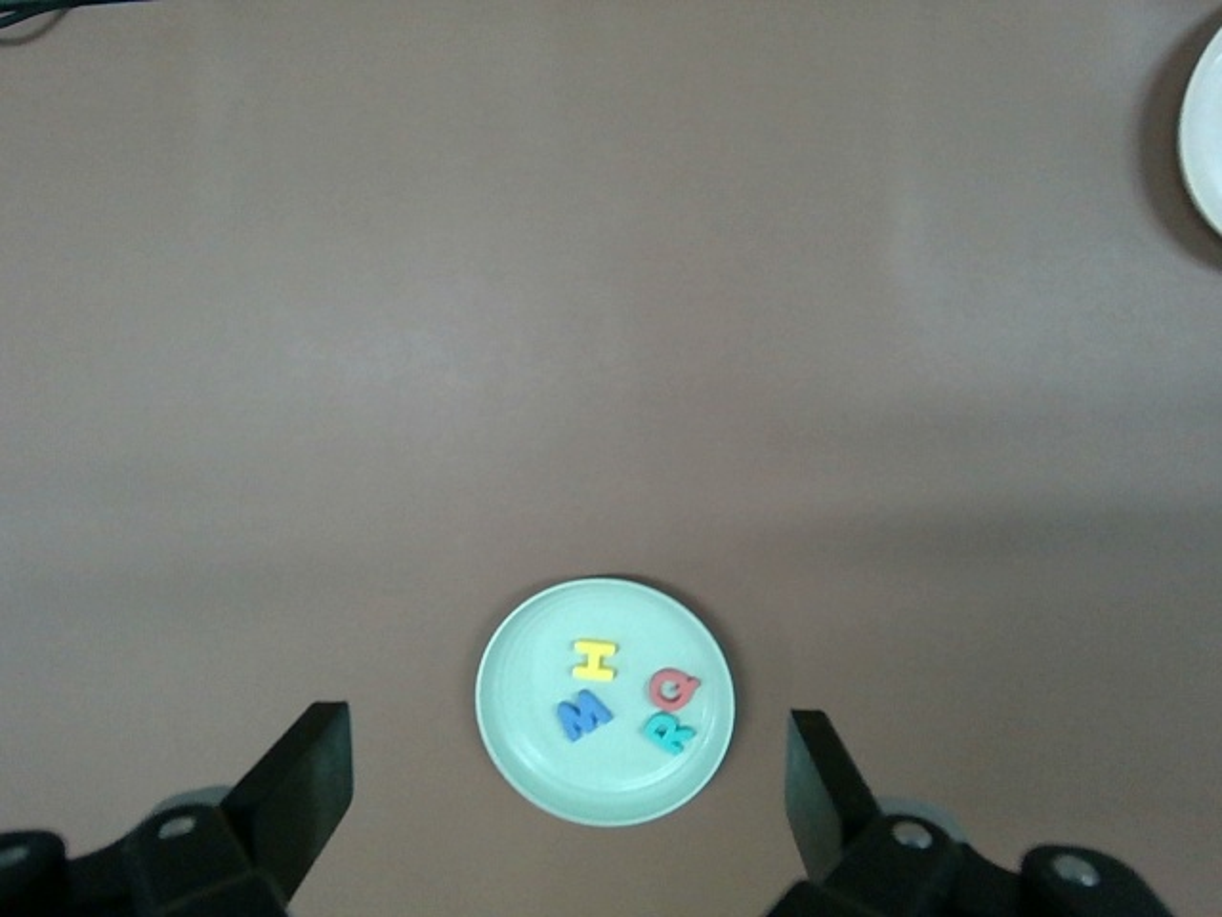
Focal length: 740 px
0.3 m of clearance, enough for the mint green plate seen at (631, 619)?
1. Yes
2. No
1. Yes

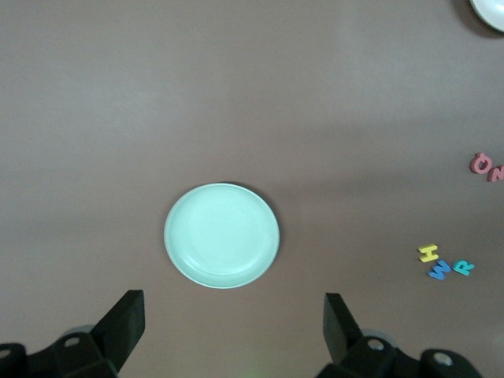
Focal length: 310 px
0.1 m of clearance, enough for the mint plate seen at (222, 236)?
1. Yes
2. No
2. No

